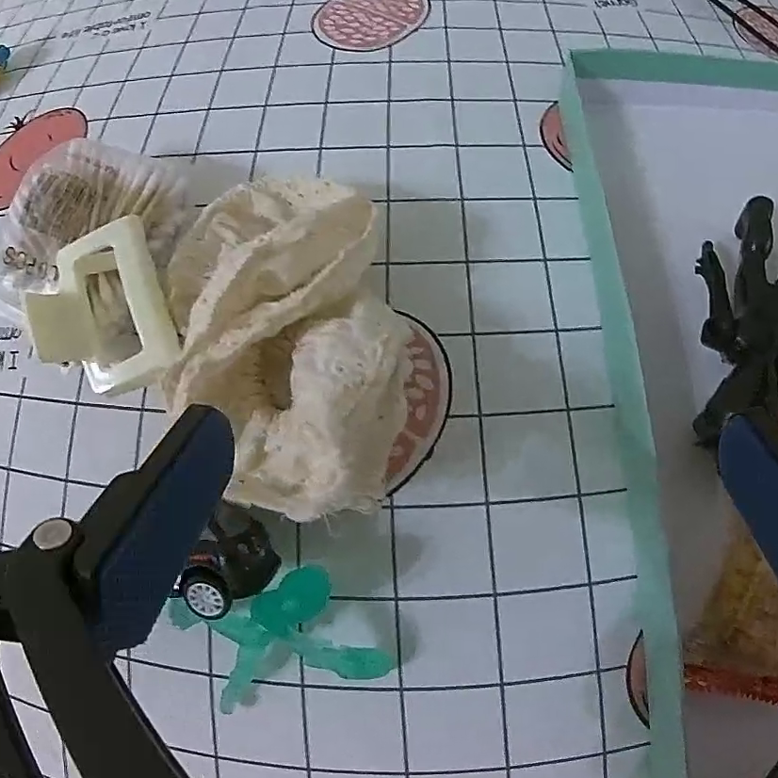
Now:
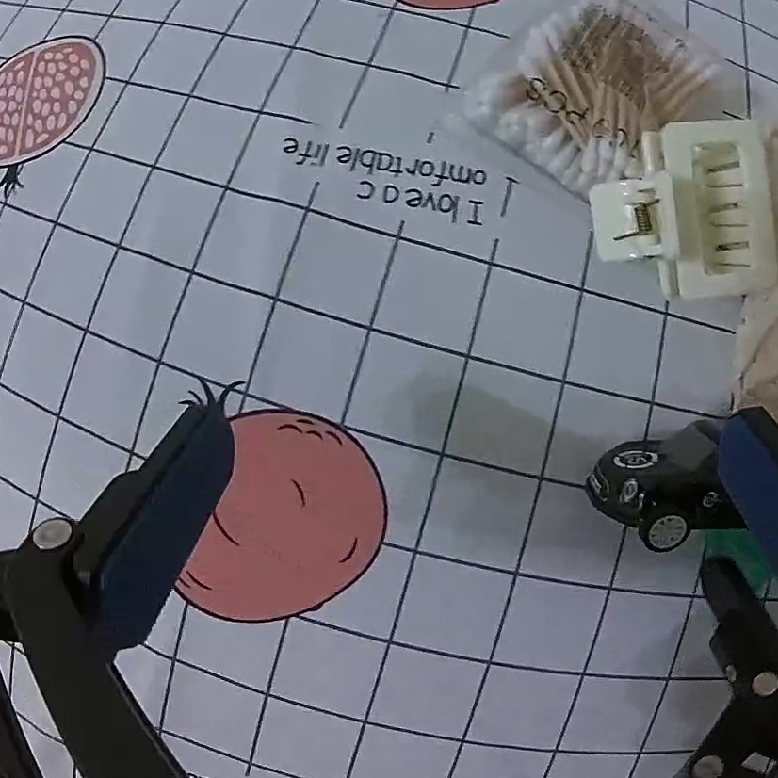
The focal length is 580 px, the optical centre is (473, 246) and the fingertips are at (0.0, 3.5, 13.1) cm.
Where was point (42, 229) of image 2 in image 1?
out of view
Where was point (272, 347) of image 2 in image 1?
out of view
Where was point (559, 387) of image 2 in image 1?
[64, 485]
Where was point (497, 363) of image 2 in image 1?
[26, 471]
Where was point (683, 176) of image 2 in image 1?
[69, 289]
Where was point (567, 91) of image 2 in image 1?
[26, 249]
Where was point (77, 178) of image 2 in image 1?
out of view
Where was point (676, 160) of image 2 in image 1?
[66, 277]
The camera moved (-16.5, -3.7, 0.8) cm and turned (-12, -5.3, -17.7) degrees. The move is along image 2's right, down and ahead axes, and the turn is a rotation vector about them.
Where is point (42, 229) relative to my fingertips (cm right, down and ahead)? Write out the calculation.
In image 1: out of view, so can't triangulate
Depth ~ 15.9 cm
Right of the camera ~ -14.8 cm
Down from the camera ~ -0.6 cm
From the fingertips = (right, down, depth) - fingertips = (-14.8, -0.6, 15.9) - (0.0, 3.5, 13.1) = (-14.8, -4.1, 2.8) cm
Would closing now pinch that exact spot? no
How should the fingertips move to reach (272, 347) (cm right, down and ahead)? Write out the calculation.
In image 1: out of view, so can't triangulate
Depth ~ 15.8 cm
Right of the camera ~ -5.8 cm
Down from the camera ~ 2.9 cm
From the fingertips = (right, down, depth) - fingertips = (-5.8, 2.9, 15.8) - (0.0, 3.5, 13.1) = (-5.8, -0.6, 2.7) cm
Would closing now pinch that exact spot? no
